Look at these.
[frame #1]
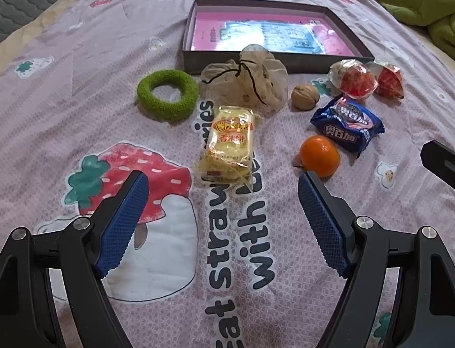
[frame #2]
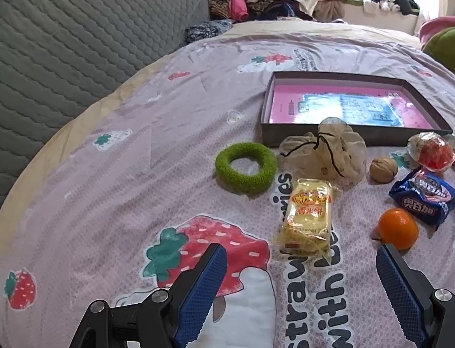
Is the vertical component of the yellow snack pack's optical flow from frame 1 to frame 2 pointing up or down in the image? down
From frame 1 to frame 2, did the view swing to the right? no
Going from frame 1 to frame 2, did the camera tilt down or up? up
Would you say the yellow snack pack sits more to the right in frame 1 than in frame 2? no
